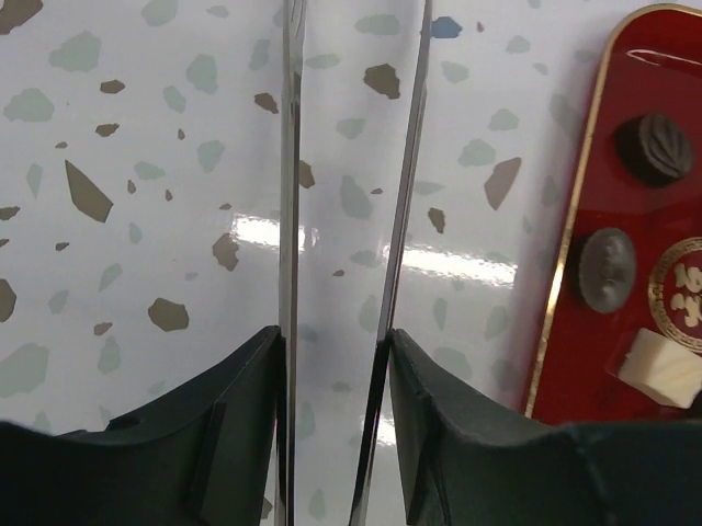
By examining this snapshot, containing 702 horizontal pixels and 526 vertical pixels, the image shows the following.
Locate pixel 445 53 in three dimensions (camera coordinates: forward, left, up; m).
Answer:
(0.203, -0.042, 0.102)

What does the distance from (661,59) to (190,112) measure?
22.8cm

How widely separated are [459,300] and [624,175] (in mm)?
101

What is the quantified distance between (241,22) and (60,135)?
9.9cm

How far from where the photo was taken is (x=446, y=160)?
0.201 metres

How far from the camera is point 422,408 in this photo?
0.264ft

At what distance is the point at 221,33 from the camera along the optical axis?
0.654 ft

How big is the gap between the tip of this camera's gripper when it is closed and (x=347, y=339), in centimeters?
4.9

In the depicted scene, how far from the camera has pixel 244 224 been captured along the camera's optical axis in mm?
196

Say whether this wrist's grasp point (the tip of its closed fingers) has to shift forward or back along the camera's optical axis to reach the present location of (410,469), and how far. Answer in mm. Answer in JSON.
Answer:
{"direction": "back", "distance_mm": 59}

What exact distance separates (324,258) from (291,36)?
0.348 ft

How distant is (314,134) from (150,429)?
0.522 ft

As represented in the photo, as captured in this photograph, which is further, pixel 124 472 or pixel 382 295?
pixel 382 295

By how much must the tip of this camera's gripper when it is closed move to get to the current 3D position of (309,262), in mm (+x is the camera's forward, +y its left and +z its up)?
(48, 14, 26)

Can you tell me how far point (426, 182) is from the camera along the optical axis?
0.657 feet

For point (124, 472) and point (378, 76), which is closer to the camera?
point (124, 472)

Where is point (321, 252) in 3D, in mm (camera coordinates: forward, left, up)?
(197, 17, 6)

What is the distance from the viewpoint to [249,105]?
198mm

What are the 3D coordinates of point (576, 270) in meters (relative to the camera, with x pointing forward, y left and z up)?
(0.188, -0.096, -0.002)

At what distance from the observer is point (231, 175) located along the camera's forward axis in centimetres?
19.7

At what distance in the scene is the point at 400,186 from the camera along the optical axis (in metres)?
0.200

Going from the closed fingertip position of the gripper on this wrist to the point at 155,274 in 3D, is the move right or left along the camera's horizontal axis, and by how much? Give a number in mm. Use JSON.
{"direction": "left", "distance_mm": 84}

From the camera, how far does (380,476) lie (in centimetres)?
19.4

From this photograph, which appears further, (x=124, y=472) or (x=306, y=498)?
(x=306, y=498)
